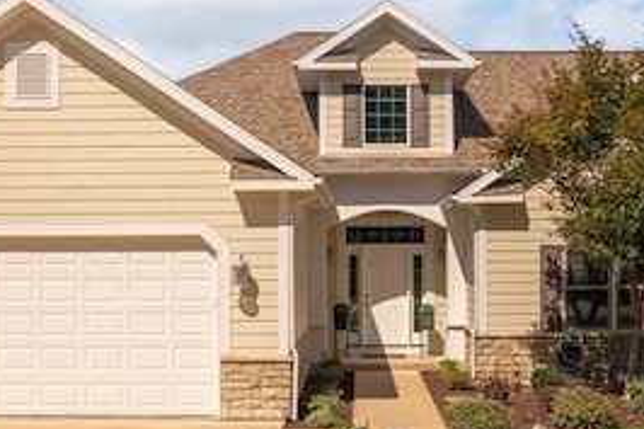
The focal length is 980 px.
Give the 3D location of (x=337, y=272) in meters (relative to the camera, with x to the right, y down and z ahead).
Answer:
(0.33, 1.22, 20.42)

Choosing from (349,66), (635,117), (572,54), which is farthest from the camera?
(572,54)

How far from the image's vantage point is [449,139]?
60.9 feet

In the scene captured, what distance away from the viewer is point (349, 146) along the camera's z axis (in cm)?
1863

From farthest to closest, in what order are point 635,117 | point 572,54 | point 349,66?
point 572,54
point 349,66
point 635,117

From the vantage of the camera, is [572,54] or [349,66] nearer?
[349,66]

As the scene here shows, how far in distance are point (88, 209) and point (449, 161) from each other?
7.59 m

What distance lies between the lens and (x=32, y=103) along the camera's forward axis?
13328 millimetres

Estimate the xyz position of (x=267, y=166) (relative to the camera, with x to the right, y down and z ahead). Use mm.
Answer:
(-710, -629, 13011)

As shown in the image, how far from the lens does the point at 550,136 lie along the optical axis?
44.4 feet

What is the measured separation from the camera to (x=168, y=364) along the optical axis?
13197 millimetres

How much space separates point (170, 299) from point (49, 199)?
2081 mm

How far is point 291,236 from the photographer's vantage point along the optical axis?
1315 cm

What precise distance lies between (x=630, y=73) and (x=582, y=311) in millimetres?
4281

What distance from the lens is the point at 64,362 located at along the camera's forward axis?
13.3 metres

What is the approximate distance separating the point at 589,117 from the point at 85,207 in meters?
6.98

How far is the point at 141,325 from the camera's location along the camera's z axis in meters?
13.3

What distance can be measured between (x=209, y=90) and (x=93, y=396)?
30.8ft

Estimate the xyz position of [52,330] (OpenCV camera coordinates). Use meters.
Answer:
(-3.63, 1.57, 13.31)

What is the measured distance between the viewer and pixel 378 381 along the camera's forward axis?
17129 millimetres

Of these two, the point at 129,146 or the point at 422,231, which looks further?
the point at 422,231

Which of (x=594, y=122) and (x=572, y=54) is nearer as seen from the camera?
(x=594, y=122)

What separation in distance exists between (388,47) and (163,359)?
8062 millimetres
